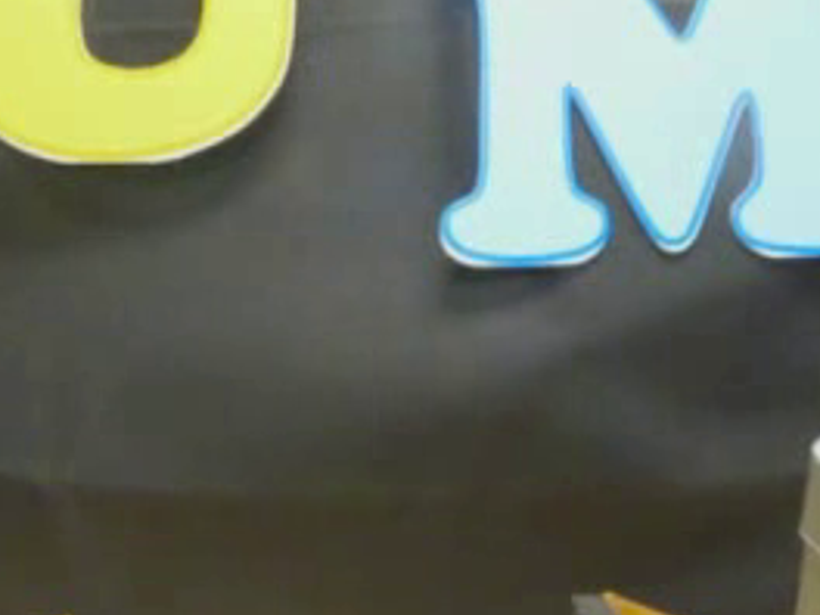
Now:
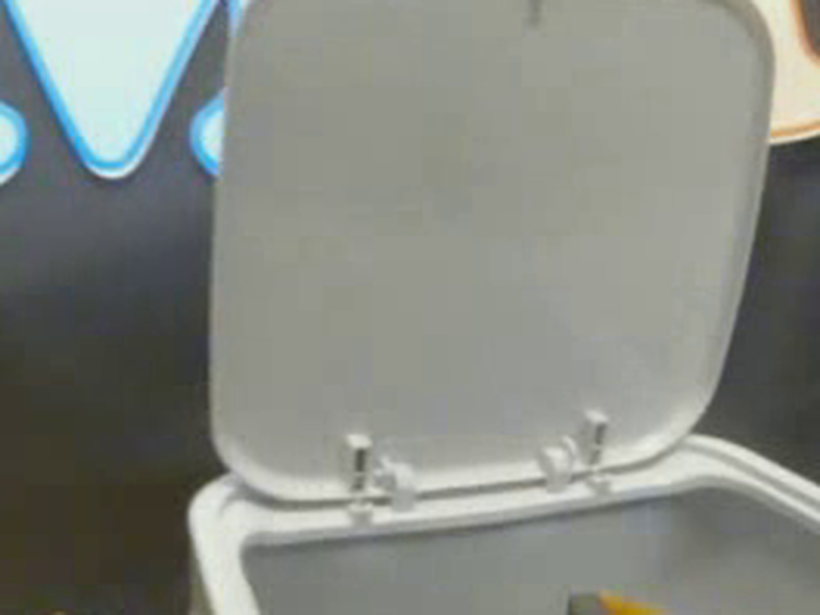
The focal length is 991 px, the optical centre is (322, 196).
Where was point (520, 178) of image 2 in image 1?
out of view
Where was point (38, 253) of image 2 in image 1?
[618, 312]
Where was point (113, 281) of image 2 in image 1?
[679, 331]
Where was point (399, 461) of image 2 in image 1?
out of view
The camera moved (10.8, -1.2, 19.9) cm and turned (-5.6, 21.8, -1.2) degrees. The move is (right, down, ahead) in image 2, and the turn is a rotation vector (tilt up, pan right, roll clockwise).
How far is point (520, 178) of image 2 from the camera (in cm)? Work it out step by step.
Match in image 1: out of view, so can't triangulate
Depth ≈ 34.2 cm
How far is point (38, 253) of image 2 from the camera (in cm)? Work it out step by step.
Match in image 1: (618, 312)
Lens distortion: too large to triangulate
Depth ≈ 56.7 cm
